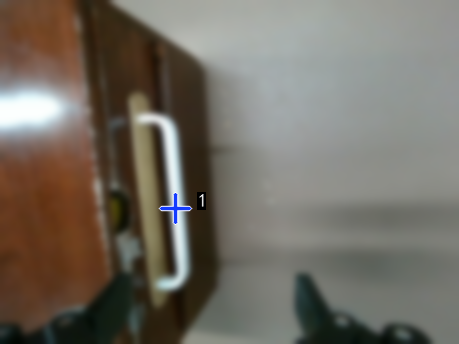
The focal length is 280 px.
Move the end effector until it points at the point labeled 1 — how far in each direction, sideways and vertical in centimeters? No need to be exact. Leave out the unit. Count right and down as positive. -4, -3
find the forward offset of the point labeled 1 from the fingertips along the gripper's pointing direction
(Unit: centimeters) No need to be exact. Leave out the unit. 8
